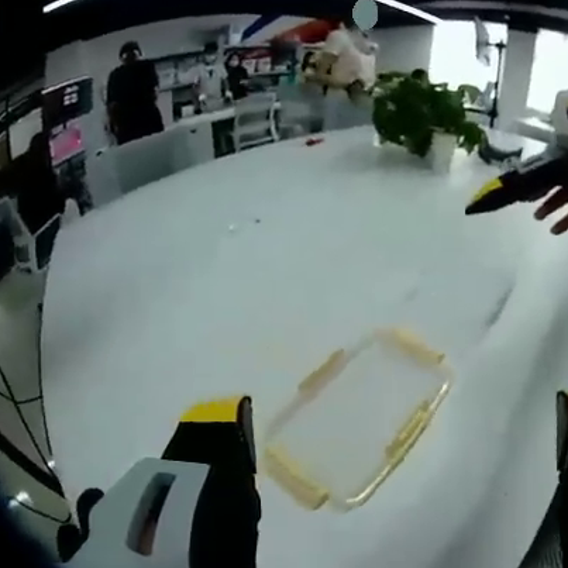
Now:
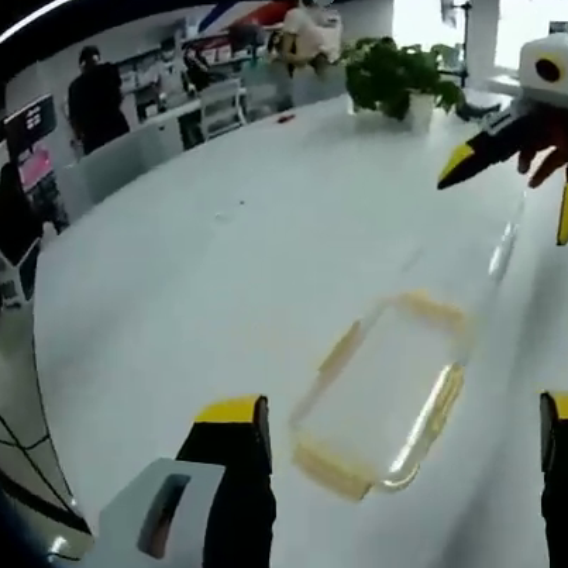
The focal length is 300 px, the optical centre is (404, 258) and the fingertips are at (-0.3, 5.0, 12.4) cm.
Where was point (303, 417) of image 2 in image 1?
[278, 431]
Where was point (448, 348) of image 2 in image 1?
[426, 387]
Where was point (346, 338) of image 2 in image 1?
[326, 365]
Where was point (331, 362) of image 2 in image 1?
[311, 383]
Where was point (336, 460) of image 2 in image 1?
[300, 471]
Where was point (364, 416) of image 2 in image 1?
[334, 436]
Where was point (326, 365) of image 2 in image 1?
[305, 384]
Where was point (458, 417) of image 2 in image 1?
[421, 452]
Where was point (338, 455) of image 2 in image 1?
[303, 468]
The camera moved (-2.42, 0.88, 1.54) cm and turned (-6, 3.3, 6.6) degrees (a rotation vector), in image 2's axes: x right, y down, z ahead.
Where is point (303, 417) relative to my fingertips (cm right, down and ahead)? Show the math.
Same point in image 1: (278, 431)
Lens distortion: too large to triangulate
Estimated depth ≈ 21.2 cm
Right of the camera ≈ -8.3 cm
Down from the camera ≈ 13.1 cm
Offset = (right, down, depth) − fingertips = (-8.3, 13.1, 21.2) − (-0.3, 5.0, 12.4) = (-8.0, 8.1, 8.8) cm
Would the fingertips close on that exact spot? no
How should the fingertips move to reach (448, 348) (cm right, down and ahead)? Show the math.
Same point in image 1: (426, 387)
Lens distortion: small
Without the rotation = (426, 387) rotated by (6, -3.3, -6.6) degrees = (421, 349)
Disparity in x = 421 − 448 = -27 px
Pixels from centre = 421 − 404 = 17 px
Depth = (focal length × move right − pixels from centre × move ahead) ÷ disparity = (300 × (-2.42) − 17 × 1.54) ÷ (-27) = (-726 − 26.18) ÷ (-27) = -752.18 ÷ (-27) = 27.9 cm
Right of the camera ≈ 4.3 cm
Down from the camera ≈ 8.7 cm
Offset = (right, down, depth) − fingertips = (4.3, 8.7, 27.9) − (-0.3, 5.0, 12.4) = (4.6, 3.7, 15.5) cm
Would the fingertips close on that exact spot? no
